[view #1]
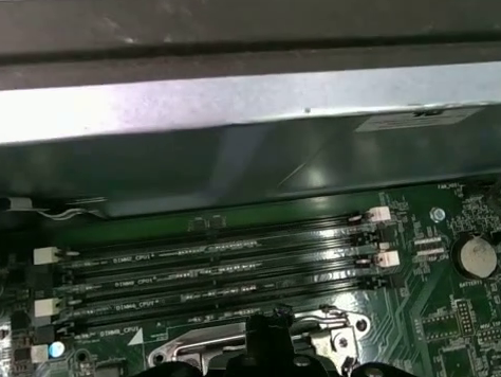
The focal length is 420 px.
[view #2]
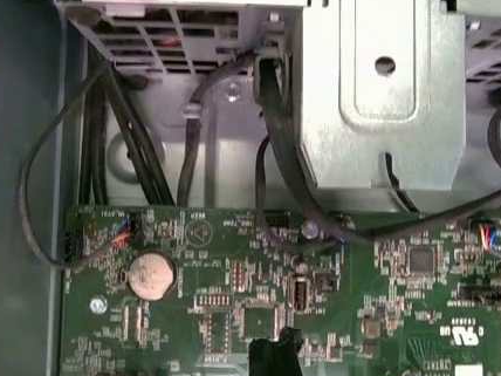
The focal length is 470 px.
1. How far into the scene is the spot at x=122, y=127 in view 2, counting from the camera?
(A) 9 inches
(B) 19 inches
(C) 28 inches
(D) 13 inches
(A) 9 inches
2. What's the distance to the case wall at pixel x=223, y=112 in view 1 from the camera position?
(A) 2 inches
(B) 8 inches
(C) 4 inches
(A) 2 inches
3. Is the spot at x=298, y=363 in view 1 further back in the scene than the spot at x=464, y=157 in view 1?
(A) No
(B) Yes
(A) No
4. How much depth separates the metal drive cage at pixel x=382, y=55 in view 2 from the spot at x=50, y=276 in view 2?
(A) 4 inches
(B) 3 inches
(B) 3 inches
